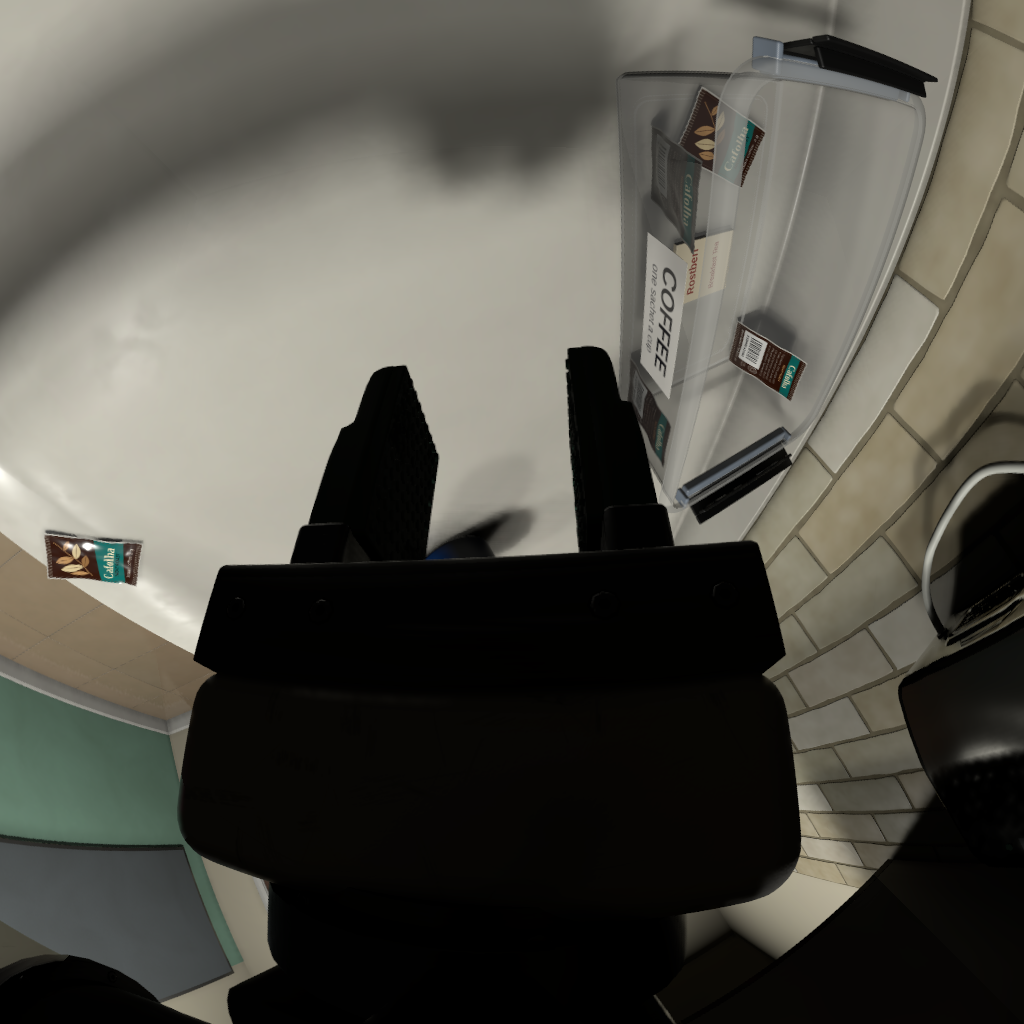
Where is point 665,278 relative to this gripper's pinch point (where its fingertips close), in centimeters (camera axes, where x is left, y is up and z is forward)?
(-9.1, 10.3, 10.3)

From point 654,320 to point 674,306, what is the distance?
31mm

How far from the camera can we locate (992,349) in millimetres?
195

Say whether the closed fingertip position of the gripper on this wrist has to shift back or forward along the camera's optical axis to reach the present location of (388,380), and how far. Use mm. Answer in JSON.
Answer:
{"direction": "back", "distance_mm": 17}

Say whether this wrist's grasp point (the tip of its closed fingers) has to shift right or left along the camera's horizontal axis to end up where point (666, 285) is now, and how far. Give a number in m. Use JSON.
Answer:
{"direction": "right", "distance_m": 0.093}

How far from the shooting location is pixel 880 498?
0.361 meters

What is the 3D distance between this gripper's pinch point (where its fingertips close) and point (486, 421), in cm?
22.4

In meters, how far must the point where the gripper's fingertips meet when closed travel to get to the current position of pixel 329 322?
0.154

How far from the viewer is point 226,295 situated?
0.597 feet

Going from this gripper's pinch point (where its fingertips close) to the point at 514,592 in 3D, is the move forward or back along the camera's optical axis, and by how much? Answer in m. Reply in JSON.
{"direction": "back", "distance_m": 0.062}

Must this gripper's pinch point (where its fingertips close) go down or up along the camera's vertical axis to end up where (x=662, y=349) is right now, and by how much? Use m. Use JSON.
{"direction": "up", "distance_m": 0.074}

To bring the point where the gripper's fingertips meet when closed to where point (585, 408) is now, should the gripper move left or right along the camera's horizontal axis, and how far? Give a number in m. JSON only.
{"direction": "right", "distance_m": 0.020}

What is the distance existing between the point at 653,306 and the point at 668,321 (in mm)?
18

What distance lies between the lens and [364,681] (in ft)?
0.204

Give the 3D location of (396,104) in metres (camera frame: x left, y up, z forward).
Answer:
(0.052, 0.183, 0.148)

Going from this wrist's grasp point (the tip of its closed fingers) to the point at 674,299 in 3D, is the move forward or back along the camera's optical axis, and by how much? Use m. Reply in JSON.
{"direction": "forward", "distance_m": 0.105}

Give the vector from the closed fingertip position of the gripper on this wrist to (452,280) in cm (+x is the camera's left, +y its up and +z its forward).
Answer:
(2.9, 10.2, 11.3)

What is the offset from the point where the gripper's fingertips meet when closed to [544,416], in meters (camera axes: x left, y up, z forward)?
(-0.031, 0.049, 0.247)

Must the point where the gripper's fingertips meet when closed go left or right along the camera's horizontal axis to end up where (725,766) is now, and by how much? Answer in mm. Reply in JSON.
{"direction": "right", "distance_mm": 31}

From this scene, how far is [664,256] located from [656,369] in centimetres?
8.7
